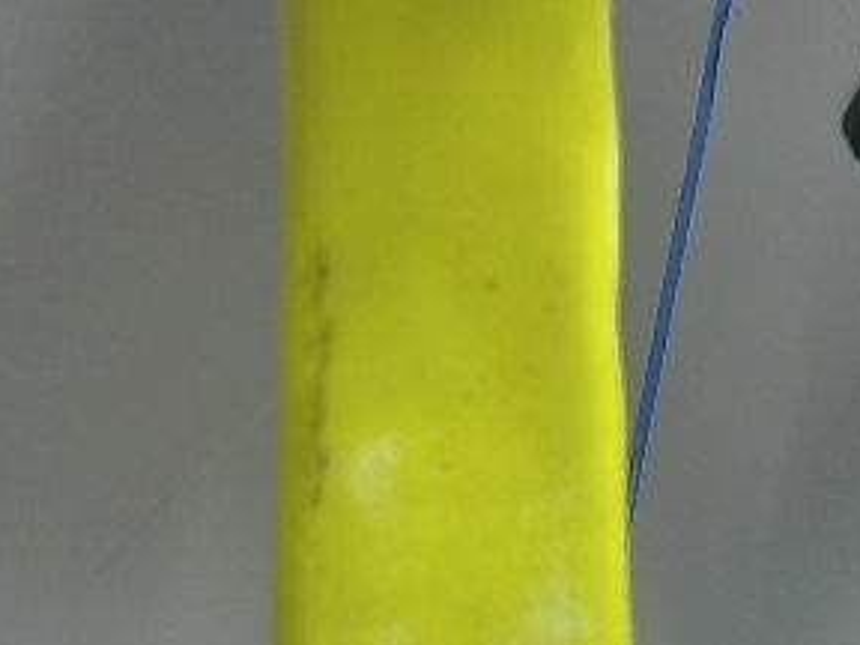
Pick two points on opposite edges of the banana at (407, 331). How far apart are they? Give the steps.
True span ~ 3.2 cm
Endpoints: (283, 333), (615, 329)
Span in the image = sqrt((615 - 283)**2 + (333 - 329)**2) = 332 px
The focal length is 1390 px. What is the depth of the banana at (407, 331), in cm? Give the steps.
Depth = focal length * true span / span in the image = 1390 * 3.2 / 332 = 13.4 cm
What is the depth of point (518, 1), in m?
0.13
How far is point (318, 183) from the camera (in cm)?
13.1
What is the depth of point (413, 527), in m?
0.13
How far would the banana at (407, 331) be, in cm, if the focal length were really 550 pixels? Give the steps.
Depth = focal length * true span / span in the image = 550 * 3.2 / 332 = 5.3 cm
